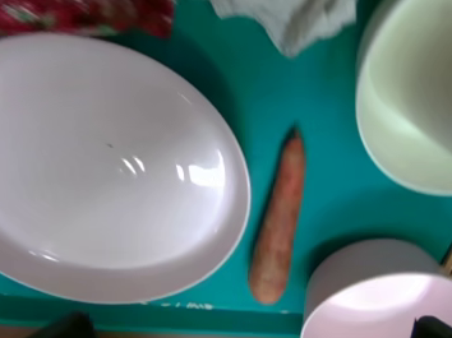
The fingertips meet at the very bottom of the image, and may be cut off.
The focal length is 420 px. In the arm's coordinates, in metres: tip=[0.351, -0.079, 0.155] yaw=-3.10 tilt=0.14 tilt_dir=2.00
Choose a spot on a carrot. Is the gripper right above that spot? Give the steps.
Carrot: pixel (276, 235)
Going straight down, the gripper lands at: (238, 85)
Offset right in the picture ≈ 0.022 m
Offset up in the picture ≈ -0.091 m
Picture right, in the arm's axes = (cos(yaw), sin(yaw)) = (cos(-3.10), sin(-3.10)) = (-0.999, -0.042)
Picture up, in the arm's axes = (-sin(yaw), cos(yaw)) = (0.042, -0.999)
Move = offset right × picture right + offset up × picture up = 0.022 × (-0.999, -0.042) + (-0.091) × (0.042, -0.999) = (-0.026, 0.090) m
Target = tip + move = (0.351, -0.079) + (-0.026, 0.090) = (0.325, 0.011) m
Distance to move = √((-0.026)² + 0.090²) = 0.094 m
Lined up (within 0.02 m)? 0.094 ≥ 0.02, so no
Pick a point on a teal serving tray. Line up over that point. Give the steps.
Teal serving tray: pixel (271, 92)
Going straight down, the gripper lands at: (238, 85)
Offset right in the picture ≈ 0.018 m
Offset up in the picture ≈ -0.005 m
Picture right, in the arm's axes = (cos(yaw), sin(yaw)) = (cos(-3.10), sin(-3.10)) = (-0.999, -0.042)
Picture up, in the arm's axes = (-sin(yaw), cos(yaw)) = (0.042, -0.999)
Move = offset right × picture right + offset up × picture up = 0.018 × (-0.999, -0.042) + (-0.005) × (0.042, -0.999) = (-0.018, 0.004) m
Target = tip + move = (0.351, -0.079) + (-0.018, 0.004) = (0.333, -0.075) m
Distance to move = √((-0.018)² + 0.004²) = 0.018 m
Lined up to begin with (within 0.02 m)? 0.018 < 0.02, so yes
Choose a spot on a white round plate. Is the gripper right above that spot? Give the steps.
White round plate: pixel (81, 169)
Going straight down, the gripper lands at: (238, 85)
Offset right in the picture ≈ -0.095 m
Offset up in the picture ≈ -0.050 m
Picture right, in the arm's axes = (cos(yaw), sin(yaw)) = (cos(-3.10), sin(-3.10)) = (-0.999, -0.042)
Picture up, in the arm's axes = (-sin(yaw), cos(yaw)) = (0.042, -0.999)
Move = offset right × picture right + offset up × picture up = -0.095 × (-0.999, -0.042) + (-0.050) × (0.042, -0.999) = (0.093, 0.054) m
Target = tip + move = (0.351, -0.079) + (0.093, 0.054) = (0.444, -0.025) m
Distance to move = √(0.093² + 0.054²) = 0.108 m
Lined up (within 0.02 m)? 0.108 ≥ 0.02, so no
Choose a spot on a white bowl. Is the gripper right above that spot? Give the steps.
White bowl: pixel (413, 290)
Going straight down, the gripper lands at: (238, 85)
Offset right in the picture ≈ 0.136 m
Offset up in the picture ≈ -0.169 m
Picture right, in the arm's axes = (cos(yaw), sin(yaw)) = (cos(-3.10), sin(-3.10)) = (-0.999, -0.042)
Picture up, in the arm's axes = (-sin(yaw), cos(yaw)) = (0.042, -0.999)
Move = offset right × picture right + offset up × picture up = 0.136 × (-0.999, -0.042) + (-0.169) × (0.042, -0.999) = (-0.143, 0.163) m
Target = tip + move = (0.351, -0.079) + (-0.143, 0.163) = (0.208, 0.084) m
Distance to move = √((-0.143)² + 0.163²) = 0.217 m
Lined up (within 0.02 m)? 0.217 ≥ 0.02, so no
